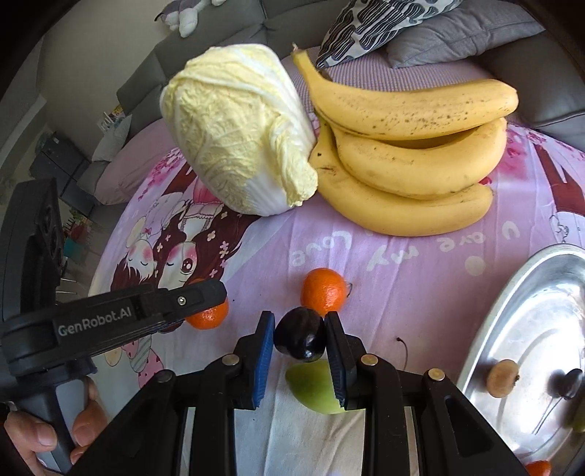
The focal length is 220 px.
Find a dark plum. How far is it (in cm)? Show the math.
Position in the image: (301, 339)
Edges: (291, 357), (314, 310)
Span in pixels = sqrt((314 - 291)^2 + (357 - 310)^2) = 52 px
True span ≈ 2.9 cm
Distance from the camera = focal length * true span / span in pixels = 220 * 2.9 / 52 = 12.3 cm
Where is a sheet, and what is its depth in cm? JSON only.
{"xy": [402, 264], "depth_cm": 16.5}
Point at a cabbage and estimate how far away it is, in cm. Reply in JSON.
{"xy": [238, 128], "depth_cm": 11.5}
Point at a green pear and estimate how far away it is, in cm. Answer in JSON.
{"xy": [318, 388], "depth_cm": 12.6}
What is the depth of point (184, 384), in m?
0.07
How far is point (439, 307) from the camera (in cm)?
13.8
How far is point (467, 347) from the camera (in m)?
0.12
